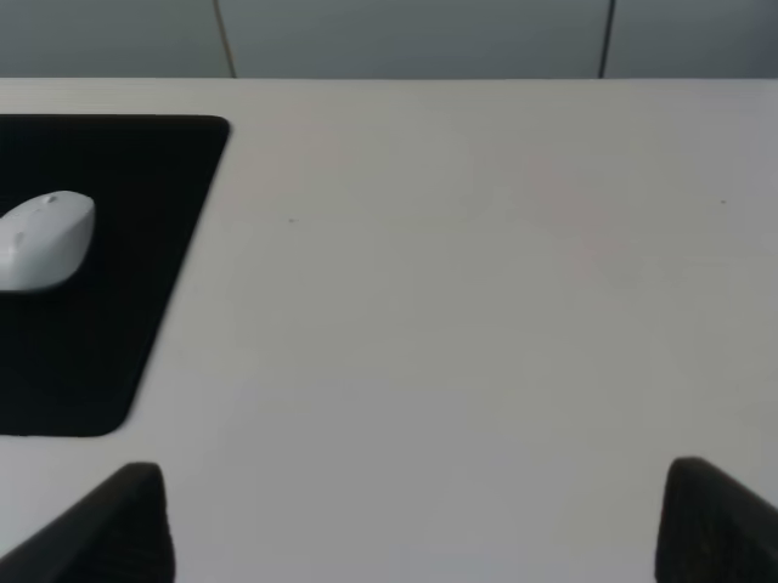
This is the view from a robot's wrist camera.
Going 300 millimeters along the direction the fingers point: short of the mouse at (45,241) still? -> Yes.
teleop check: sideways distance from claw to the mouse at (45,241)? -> Left by 221 millimeters.
